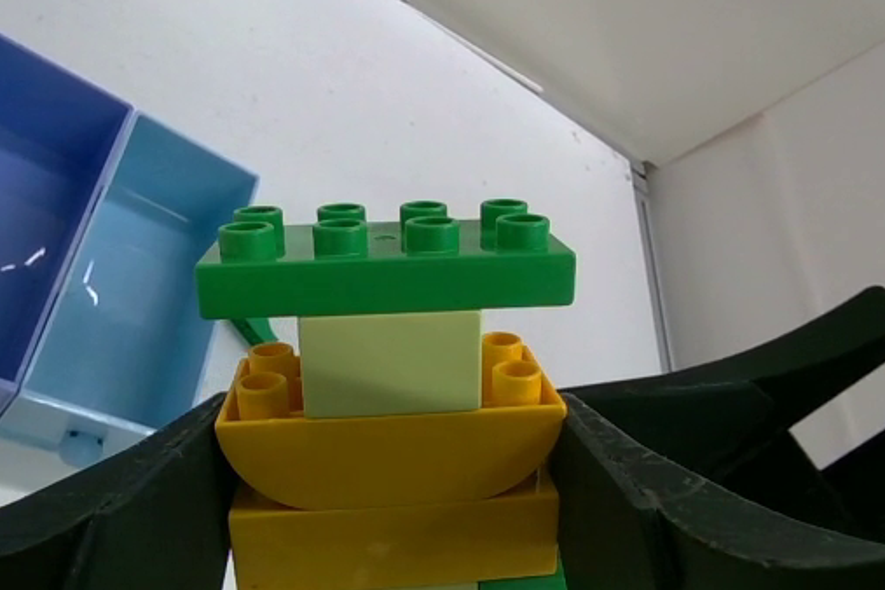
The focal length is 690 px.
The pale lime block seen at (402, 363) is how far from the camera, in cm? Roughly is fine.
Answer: 12
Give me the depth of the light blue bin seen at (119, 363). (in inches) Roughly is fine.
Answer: 15
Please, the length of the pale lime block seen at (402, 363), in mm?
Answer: 31
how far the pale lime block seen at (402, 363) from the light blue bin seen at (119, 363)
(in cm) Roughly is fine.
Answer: 30
